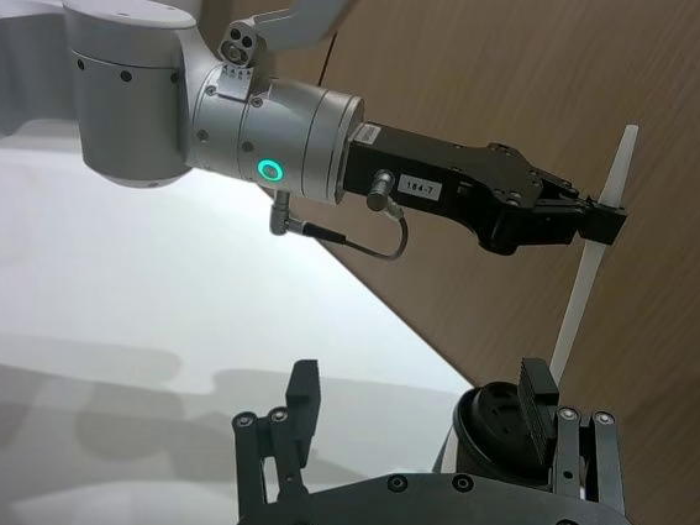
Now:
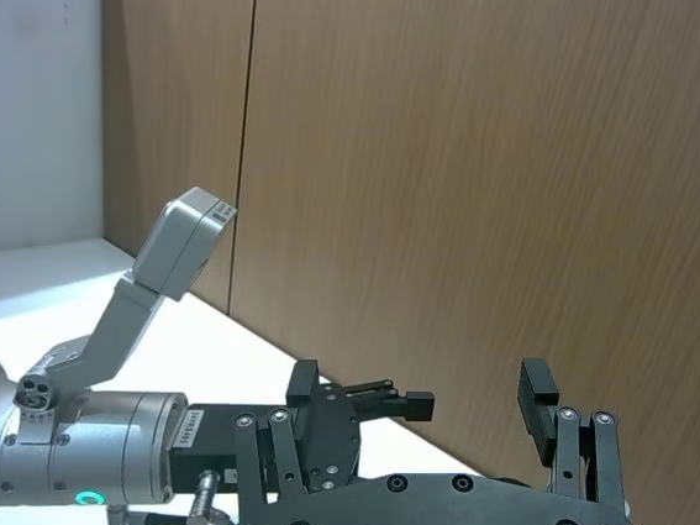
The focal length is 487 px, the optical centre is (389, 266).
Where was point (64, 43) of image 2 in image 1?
out of view
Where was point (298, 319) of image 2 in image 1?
[347, 220]
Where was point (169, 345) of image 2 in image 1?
[223, 215]
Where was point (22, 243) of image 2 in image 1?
hidden
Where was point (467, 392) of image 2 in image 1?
[493, 318]
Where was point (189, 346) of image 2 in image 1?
[241, 221]
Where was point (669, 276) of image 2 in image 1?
out of view
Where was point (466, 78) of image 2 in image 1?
[576, 0]
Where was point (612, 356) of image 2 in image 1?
[648, 308]
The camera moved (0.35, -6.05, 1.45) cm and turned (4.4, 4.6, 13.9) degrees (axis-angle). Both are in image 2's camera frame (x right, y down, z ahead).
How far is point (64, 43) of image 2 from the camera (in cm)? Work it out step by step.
In image 1: out of view, so can't triangulate
Estimated depth ~ 73.7 cm
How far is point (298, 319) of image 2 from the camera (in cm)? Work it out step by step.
In image 1: (347, 220)
Lens distortion: small
Without the rotation = (347, 220) rotated by (-4.4, -4.6, -13.9) degrees = (302, 273)
Parallax in y = 273 - 319 = -46 px
Pixels from centre = 273 - 266 = 7 px
Depth = (focal length * move down - pixels from centre * move ahead) / parallax = (487 * (-6.05) - 7 * 1.45) / (-46) = (-2946.35 - 10.15) / (-46) = -2956.5 / (-46) = 64.3 cm
